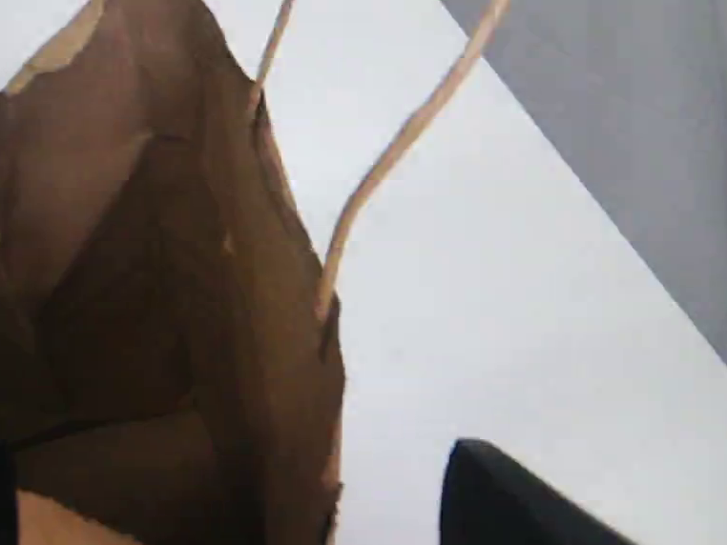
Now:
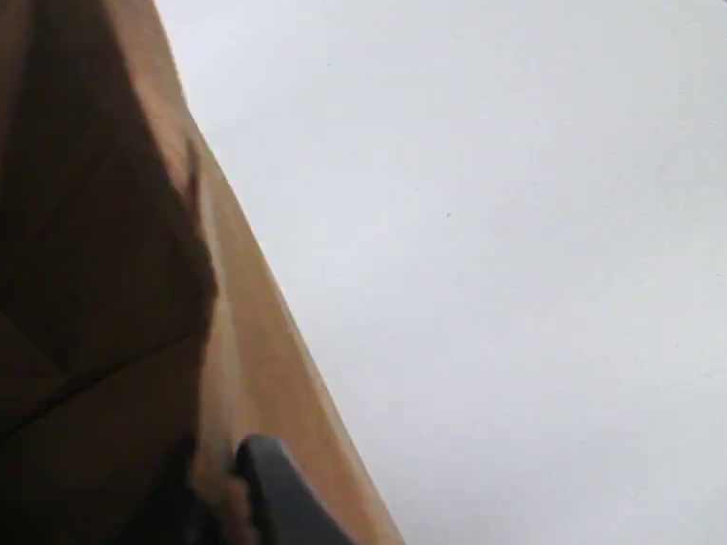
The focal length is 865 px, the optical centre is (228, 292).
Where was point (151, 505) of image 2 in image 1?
on the gripper
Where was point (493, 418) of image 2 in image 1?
[404, 524]
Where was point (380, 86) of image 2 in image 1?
[351, 245]
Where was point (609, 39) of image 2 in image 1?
[533, 246]
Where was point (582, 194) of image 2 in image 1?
[497, 360]
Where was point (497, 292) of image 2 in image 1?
[421, 424]
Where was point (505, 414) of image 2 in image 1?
[414, 522]
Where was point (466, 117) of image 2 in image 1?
[415, 283]
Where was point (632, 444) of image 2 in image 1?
out of view
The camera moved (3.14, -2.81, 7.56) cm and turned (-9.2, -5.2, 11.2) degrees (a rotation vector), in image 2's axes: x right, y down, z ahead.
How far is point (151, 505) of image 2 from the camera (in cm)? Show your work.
Same point in image 1: it moves with the camera, so can't triangulate
Depth by eye ≈ 9.5 cm
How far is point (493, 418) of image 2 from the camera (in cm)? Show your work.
Same point in image 1: (404, 524)
Lens distortion: small
With the camera's turn undone = (404, 524) rotated by (9.2, 5.2, -11.2) degrees = (510, 339)
Parallax in y = 339 − 418 = -79 px
Pixels from centre = 339 − 292 = 47 px
Depth = (focal length × move down − pixels from centre × move ahead) / parallax = (865 × (-2.81) − 47 × 7.56) / (-79) = (-2430.65 − 355.32) / (-79) = -2785.97 / (-79) = 35.3 cm
